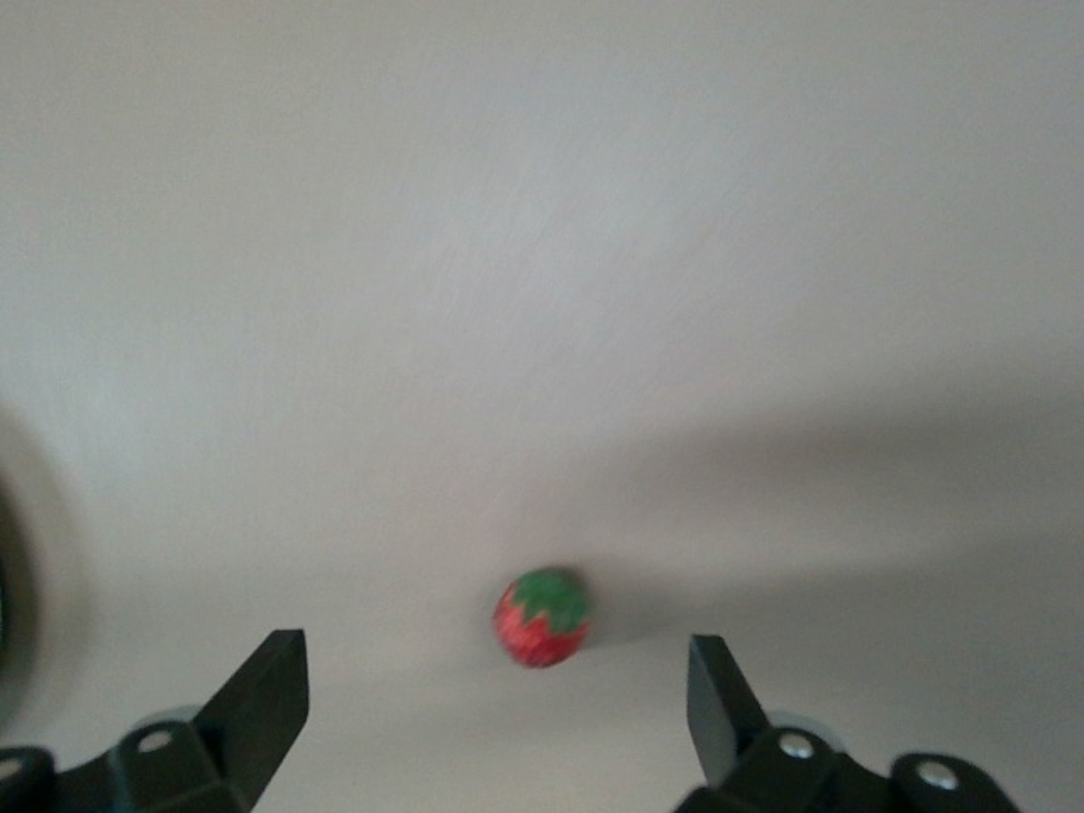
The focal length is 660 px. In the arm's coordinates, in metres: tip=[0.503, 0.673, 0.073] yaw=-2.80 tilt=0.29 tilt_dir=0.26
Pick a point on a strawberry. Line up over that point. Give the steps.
Strawberry: pixel (542, 617)
Spot straight below the gripper: (574, 556)
Error right in the picture ≈ -0.007 m
Error up in the picture ≈ -0.017 m
Picture right, in the arm's axes = (cos(yaw), sin(yaw)) = (cos(-2.80), sin(-2.80)) = (-0.942, -0.335)
Picture up, in the arm's axes = (-sin(yaw), cos(yaw)) = (0.335, -0.942)
Move = error right · picture right + error up · picture up = -0.007 · (-0.942, -0.335) + (-0.017) · (0.335, -0.942) = (0.001, 0.018) m
Target = tip + move = (0.503, 0.673) + (0.001, 0.018) = (0.504, 0.691) m
Length of the move = √(0.001² + 0.018²) = 0.018 m
Lined up to begin with (within 0.02 m)? 0.018 < 0.02, so yes
